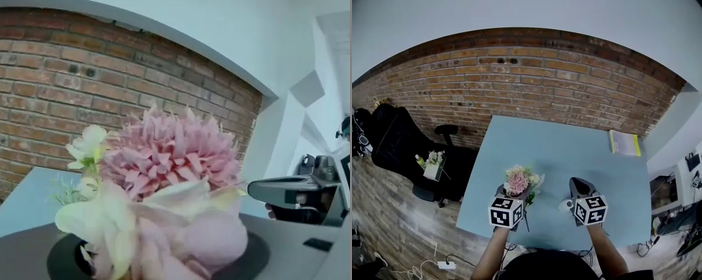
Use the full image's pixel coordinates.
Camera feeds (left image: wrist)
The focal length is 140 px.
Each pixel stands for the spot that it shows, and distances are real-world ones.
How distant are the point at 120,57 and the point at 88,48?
0.138 m

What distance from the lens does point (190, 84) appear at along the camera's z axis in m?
0.664

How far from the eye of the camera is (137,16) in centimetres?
37.6

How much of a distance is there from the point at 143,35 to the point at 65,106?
44.7 cm

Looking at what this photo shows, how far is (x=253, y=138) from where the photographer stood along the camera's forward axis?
3.169ft

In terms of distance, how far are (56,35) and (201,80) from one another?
0.683 metres

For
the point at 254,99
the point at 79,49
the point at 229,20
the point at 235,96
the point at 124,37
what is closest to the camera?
the point at 79,49

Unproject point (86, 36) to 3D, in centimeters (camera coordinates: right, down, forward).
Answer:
(-33.7, -41.4, 40.9)

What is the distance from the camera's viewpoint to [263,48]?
647mm

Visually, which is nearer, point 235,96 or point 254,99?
point 235,96

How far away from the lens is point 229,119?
0.837m

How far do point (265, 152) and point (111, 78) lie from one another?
0.991 m

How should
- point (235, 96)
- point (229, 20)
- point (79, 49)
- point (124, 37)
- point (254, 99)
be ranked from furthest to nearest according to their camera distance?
point (254, 99) → point (235, 96) → point (229, 20) → point (124, 37) → point (79, 49)

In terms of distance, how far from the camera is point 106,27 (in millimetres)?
430

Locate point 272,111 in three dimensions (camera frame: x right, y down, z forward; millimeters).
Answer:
(661, -185, 856)

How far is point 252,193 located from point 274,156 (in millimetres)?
842

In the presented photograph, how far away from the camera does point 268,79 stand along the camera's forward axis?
71.8 centimetres

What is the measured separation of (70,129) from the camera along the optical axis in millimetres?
477

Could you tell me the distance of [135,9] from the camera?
355mm

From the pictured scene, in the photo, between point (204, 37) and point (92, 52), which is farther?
point (204, 37)

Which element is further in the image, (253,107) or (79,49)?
(253,107)

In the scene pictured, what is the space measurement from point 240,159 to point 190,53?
77.6 centimetres

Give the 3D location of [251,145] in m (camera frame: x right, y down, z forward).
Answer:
(0.553, 0.044, 0.969)
